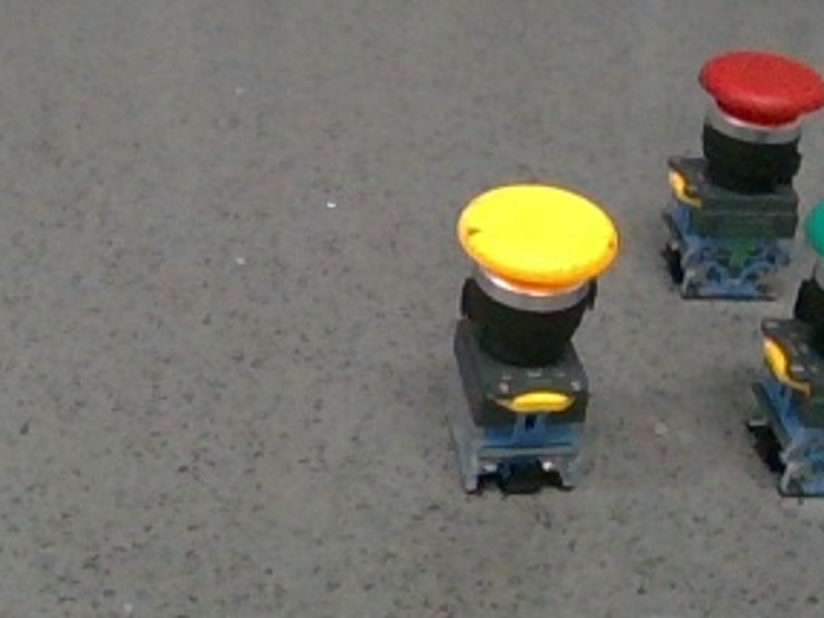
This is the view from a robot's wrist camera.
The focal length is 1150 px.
**Which arrow key, left or right, moves a cursor on this image from the red-capped button at pixel (762, 90) toward the yellow cap at pixel (526, 234)?**
left

**In image coordinates where x increases rightward, what sign, positive or negative, does the horizontal displacement from the yellow cap at pixel (526, 234) to the red-capped button at pixel (762, 90) have?**
positive

